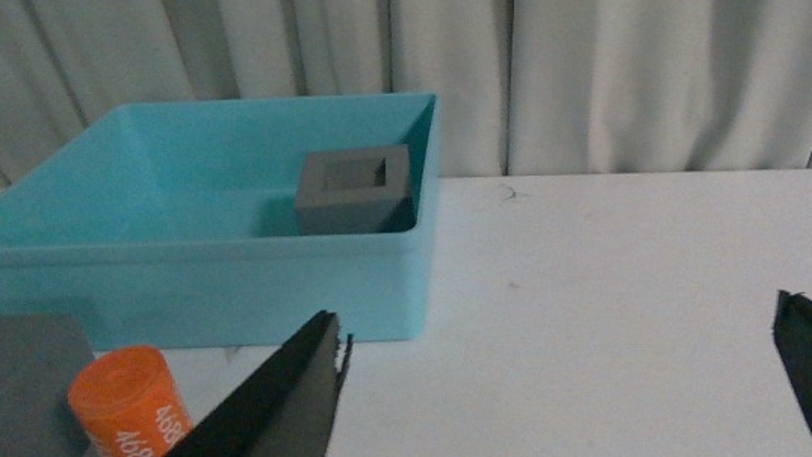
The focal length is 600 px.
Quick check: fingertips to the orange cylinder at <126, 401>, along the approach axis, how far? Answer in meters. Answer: That'd be 0.129 m.
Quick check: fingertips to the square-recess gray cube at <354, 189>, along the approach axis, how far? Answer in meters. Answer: That'd be 0.340 m.
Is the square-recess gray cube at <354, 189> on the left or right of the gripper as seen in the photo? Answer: I'd say left.
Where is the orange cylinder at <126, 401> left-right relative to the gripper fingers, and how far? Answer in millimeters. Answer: About 190 mm to the left, I think.
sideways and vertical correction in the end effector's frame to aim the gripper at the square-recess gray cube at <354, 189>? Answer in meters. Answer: It's 0.114 m to the left and 0.179 m down in the gripper's frame.
